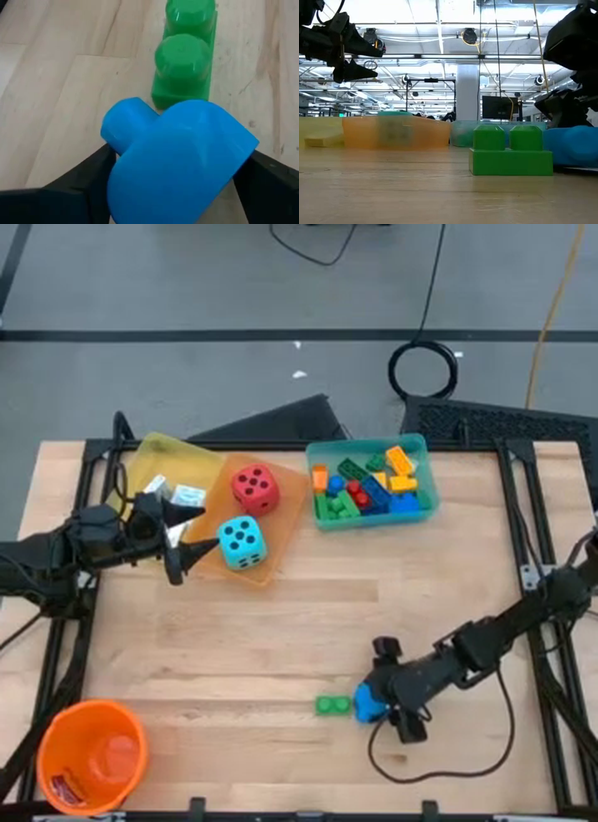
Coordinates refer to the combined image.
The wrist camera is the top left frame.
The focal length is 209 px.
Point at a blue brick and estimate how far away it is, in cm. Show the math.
Location: (175, 162)
Endpoints: (115, 163), (243, 163)
Apparent size = 243 - 115 = 128 px
Physical size: about 4.3 cm
Depth = focal length * physical size / apparent size = 209 * 4.3 / 128 = 7.0 cm
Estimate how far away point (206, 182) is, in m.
0.066
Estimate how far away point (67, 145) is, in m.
0.117
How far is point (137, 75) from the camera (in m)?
0.130
